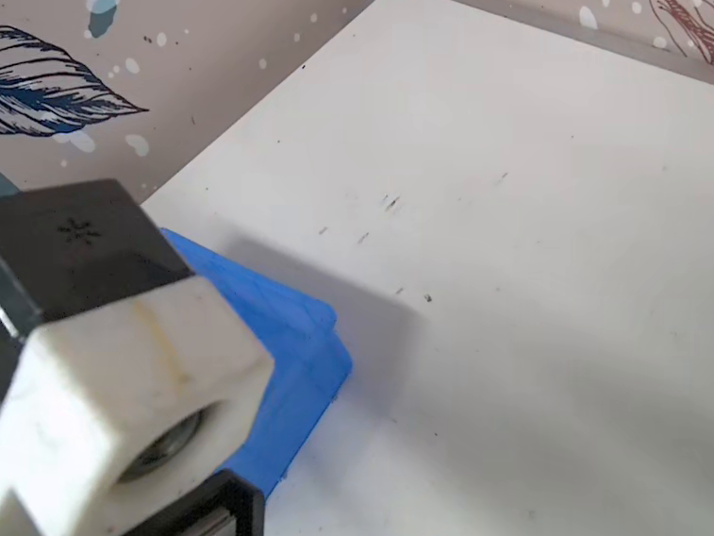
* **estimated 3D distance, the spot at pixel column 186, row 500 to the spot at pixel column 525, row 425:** 253 mm
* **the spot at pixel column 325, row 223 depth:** 529 mm
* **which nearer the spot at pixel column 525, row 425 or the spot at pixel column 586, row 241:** The spot at pixel column 525, row 425
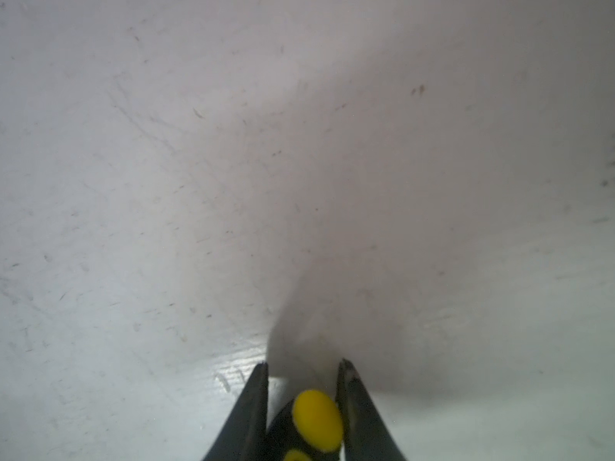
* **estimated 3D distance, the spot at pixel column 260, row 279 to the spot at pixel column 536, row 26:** 108 mm
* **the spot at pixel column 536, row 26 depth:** 71 mm
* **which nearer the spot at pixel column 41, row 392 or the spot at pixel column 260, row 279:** The spot at pixel column 260, row 279
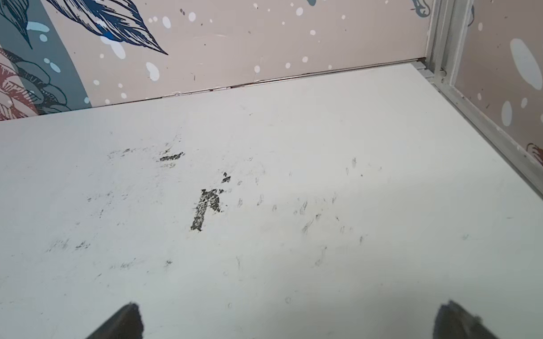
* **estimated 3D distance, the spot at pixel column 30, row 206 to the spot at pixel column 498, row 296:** 411 mm
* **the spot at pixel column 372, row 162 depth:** 291 mm
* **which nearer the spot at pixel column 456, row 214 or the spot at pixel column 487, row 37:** The spot at pixel column 456, row 214
